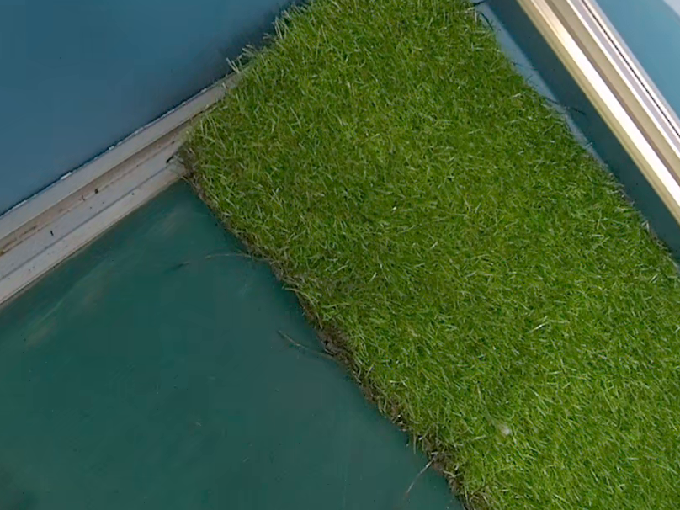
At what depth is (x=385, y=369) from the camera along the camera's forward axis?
1.157 feet

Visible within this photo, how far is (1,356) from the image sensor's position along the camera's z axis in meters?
0.266

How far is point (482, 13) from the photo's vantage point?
51.5 cm

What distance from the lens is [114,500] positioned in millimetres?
263

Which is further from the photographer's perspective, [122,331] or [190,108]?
[190,108]

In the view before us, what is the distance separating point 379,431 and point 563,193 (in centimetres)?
25.6

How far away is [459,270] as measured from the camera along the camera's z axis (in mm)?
409

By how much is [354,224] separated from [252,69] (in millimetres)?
114

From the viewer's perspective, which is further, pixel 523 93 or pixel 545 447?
pixel 523 93

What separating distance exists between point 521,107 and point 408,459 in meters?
0.293

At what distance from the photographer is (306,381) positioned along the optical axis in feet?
1.099

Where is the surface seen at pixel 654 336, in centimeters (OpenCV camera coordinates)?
(26.0, 6.7, 47.8)

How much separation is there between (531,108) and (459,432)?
0.273m

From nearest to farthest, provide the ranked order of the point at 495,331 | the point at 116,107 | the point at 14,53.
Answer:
1. the point at 14,53
2. the point at 116,107
3. the point at 495,331

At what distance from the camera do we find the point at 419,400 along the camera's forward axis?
35.6 centimetres

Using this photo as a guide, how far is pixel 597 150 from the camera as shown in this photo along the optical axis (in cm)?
51.9

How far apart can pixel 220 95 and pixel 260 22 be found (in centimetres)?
6.6

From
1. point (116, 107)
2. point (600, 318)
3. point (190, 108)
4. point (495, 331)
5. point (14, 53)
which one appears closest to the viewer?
point (14, 53)

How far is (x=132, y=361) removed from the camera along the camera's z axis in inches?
11.56

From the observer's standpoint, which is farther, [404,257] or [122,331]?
[404,257]

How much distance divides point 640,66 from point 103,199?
0.419 meters

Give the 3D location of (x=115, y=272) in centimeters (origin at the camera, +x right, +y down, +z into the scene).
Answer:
(-12.4, 1.1, 30.9)

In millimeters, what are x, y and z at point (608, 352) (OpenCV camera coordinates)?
(210, 75, 448)
